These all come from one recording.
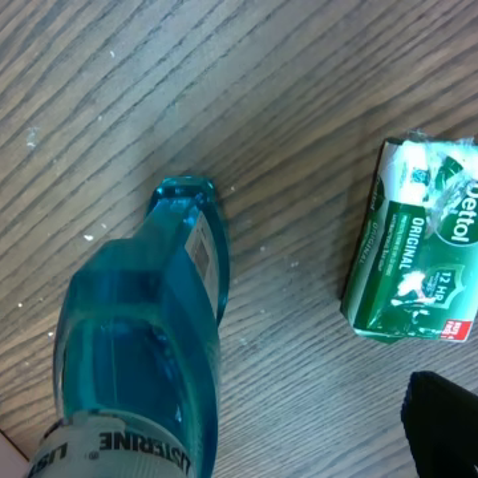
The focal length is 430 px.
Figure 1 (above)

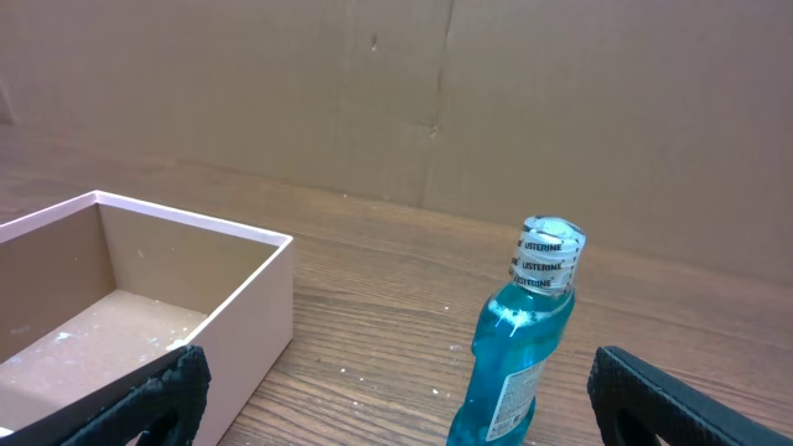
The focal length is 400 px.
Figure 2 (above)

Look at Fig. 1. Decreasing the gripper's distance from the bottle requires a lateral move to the left.
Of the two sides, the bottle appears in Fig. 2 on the right.
